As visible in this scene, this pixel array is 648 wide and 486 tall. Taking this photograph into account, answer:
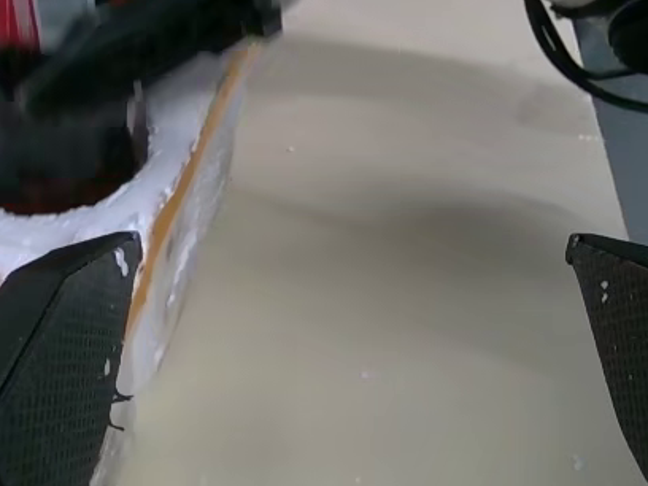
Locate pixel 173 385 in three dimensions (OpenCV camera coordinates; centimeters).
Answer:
(-6.0, 5.7, 25.2)

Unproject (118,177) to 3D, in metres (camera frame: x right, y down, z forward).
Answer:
(-0.065, -0.021, 0.195)

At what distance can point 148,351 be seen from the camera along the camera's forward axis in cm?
22.5

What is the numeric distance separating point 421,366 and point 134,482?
0.126 m

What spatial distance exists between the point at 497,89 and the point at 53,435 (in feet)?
1.353

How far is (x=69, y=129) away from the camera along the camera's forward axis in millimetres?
178

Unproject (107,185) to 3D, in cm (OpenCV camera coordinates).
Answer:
(-6.8, -1.8, 19.2)

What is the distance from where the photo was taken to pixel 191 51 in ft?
0.659

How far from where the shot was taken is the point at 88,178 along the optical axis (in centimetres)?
18.7

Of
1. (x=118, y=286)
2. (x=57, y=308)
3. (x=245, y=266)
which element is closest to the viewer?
(x=57, y=308)

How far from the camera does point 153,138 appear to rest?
0.206 meters

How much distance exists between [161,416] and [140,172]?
101mm

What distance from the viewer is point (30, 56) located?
0.544ft

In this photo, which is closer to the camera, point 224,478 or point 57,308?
point 57,308

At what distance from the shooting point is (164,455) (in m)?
0.234

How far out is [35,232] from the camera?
177 millimetres

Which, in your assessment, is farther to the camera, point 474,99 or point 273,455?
point 474,99

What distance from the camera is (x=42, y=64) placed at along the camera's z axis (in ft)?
0.549

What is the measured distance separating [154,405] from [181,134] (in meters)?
0.108

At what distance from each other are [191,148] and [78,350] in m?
0.138

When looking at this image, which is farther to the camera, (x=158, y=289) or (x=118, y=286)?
(x=158, y=289)

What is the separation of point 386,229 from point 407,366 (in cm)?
7.8

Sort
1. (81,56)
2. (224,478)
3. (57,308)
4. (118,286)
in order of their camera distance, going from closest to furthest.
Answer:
(57,308)
(118,286)
(81,56)
(224,478)
